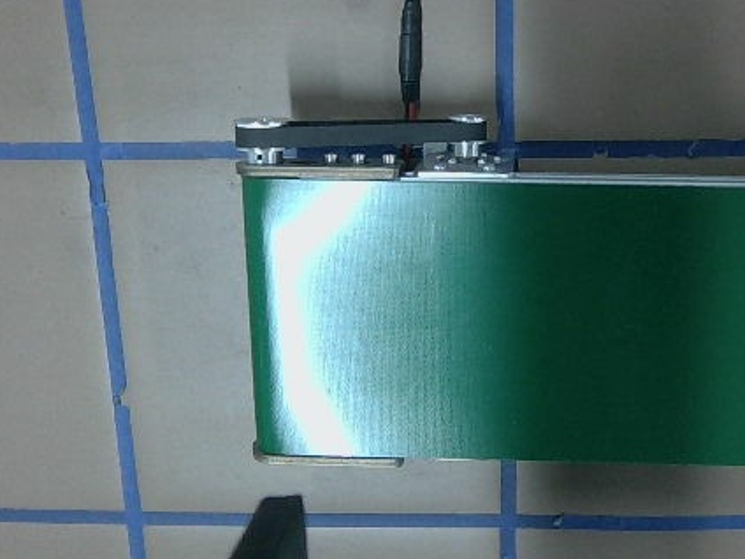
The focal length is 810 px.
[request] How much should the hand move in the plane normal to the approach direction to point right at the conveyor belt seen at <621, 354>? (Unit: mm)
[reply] Go 55 millimeters to the right and 41 millimeters down.
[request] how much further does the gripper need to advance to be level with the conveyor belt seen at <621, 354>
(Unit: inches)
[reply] Estimated 9.8 inches.
